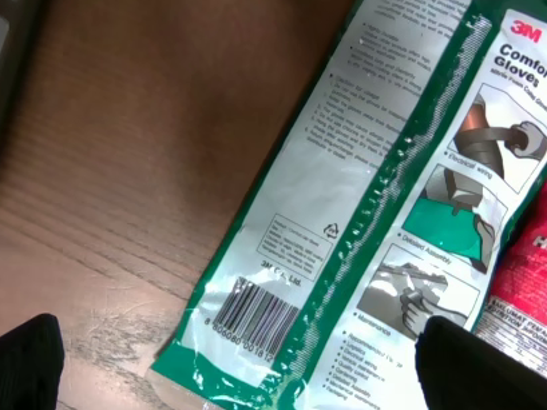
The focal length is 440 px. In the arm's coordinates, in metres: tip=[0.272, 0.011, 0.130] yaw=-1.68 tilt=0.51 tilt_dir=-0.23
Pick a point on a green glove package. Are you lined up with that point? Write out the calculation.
Green glove package: pixel (482, 39)
Where the gripper would land: (214, 267)
Gap right in the image ≈ 0.136 m
Gap up in the image ≈ 0.119 m
Image right, in the arm's axes = (cos(yaw), sin(yaw)) = (cos(-1.68), sin(-1.68)) = (-0.109, -0.994)
Image up, in the arm's axes = (-sin(yaw), cos(yaw)) = (0.994, -0.109)
Move = gap right * image right + gap up * image up = 0.136 * (-0.109, -0.994) + 0.119 * (0.994, -0.109) = (0.103, -0.148) m
Goal = tip + move = (0.272, 0.011) + (0.103, -0.148) = (0.375, -0.137) m
Distance to move = sqrt(0.103^2 + (-0.148)^2) = 0.180 m
Lined up (within 0.02 m)? 0.180 >= 0.02, so no
